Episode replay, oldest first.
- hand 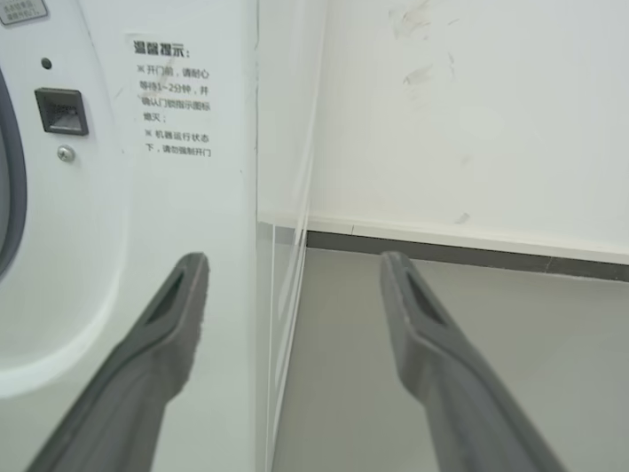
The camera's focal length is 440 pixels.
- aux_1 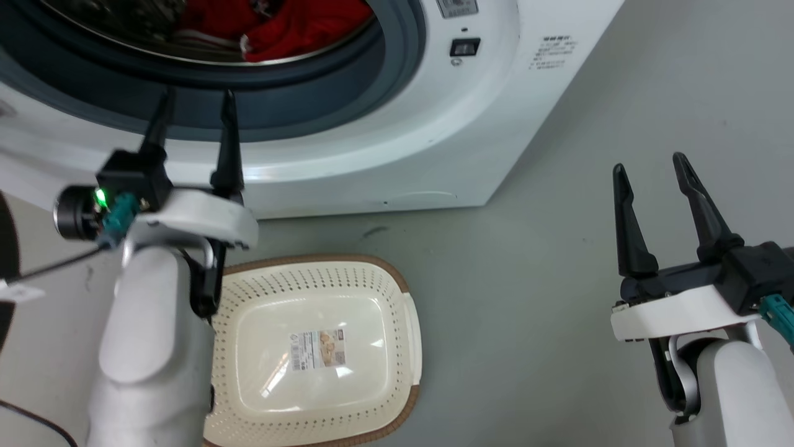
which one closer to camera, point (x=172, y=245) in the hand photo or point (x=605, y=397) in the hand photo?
Point (x=172, y=245) in the hand photo

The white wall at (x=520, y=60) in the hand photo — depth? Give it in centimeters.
70 centimeters

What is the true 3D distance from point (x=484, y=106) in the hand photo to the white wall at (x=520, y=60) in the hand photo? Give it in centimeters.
8 centimeters

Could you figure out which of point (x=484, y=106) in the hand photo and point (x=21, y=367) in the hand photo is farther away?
Point (x=484, y=106) in the hand photo

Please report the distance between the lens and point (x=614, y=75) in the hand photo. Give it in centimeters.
70 centimeters

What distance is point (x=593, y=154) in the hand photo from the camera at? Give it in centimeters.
77 centimeters

